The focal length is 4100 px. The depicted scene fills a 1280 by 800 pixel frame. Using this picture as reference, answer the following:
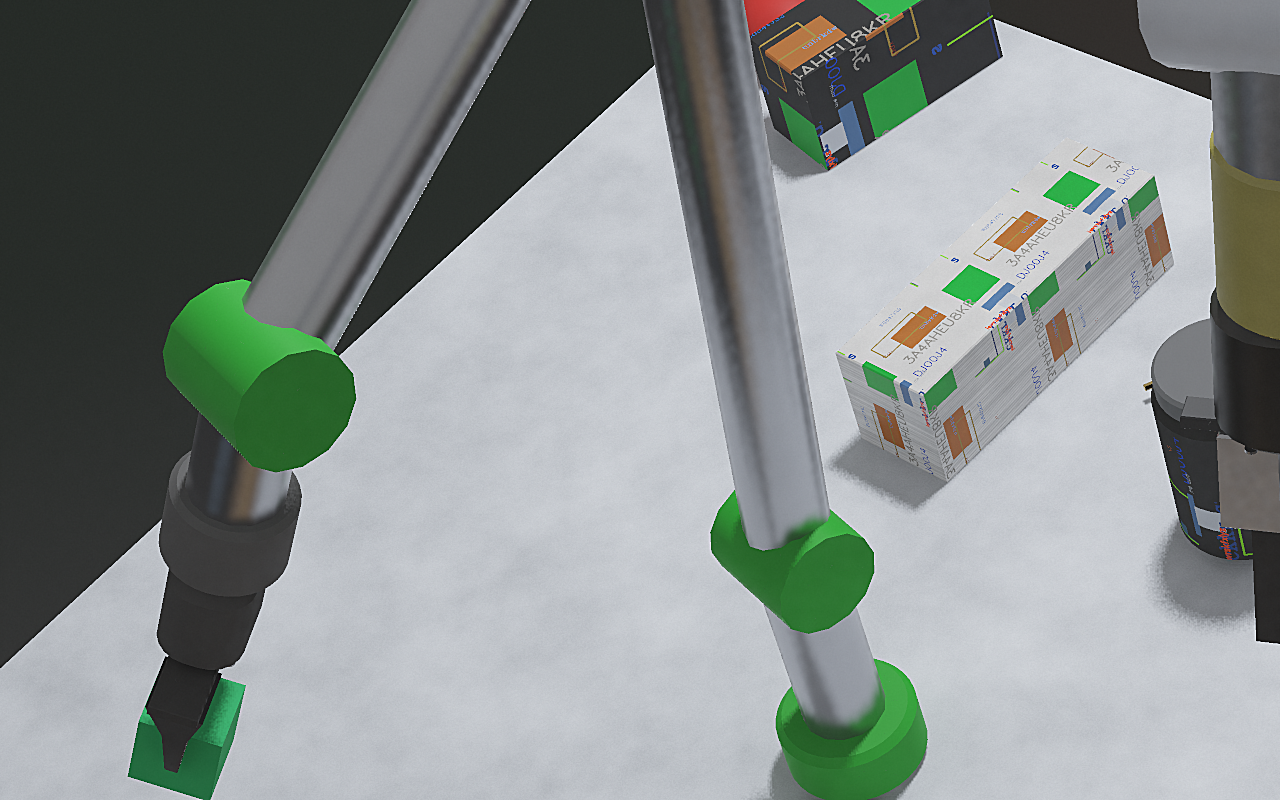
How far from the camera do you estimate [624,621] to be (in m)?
2.227

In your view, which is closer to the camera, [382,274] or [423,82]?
[423,82]

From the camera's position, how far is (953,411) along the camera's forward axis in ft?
7.273

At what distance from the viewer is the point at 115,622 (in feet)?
7.635

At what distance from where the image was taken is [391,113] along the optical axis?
166.5 cm

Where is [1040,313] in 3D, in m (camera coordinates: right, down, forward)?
(0.219, -0.047, 2.240)

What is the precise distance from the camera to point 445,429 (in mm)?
2370

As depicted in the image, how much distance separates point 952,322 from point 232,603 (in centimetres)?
60.7

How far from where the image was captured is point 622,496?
2295mm

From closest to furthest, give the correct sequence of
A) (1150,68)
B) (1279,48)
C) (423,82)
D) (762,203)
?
(1279,48) → (423,82) → (762,203) → (1150,68)

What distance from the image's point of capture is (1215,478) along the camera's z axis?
2096mm

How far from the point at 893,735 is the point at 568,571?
10.37 inches

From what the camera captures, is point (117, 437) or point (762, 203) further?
point (117, 437)

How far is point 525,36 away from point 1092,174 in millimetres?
1382

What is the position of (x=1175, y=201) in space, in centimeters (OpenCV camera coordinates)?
(30.7, -11.4, 235.0)

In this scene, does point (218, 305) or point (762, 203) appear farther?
point (762, 203)

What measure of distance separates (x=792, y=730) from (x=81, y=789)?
0.413 m

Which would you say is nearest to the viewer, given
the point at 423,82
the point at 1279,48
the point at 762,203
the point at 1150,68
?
the point at 1279,48

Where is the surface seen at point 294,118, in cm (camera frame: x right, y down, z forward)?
(-30.4, -24.7, 360.3)

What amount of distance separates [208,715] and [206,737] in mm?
13

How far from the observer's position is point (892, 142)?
244.8cm

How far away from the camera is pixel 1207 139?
7.807 ft

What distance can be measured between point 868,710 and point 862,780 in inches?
1.44
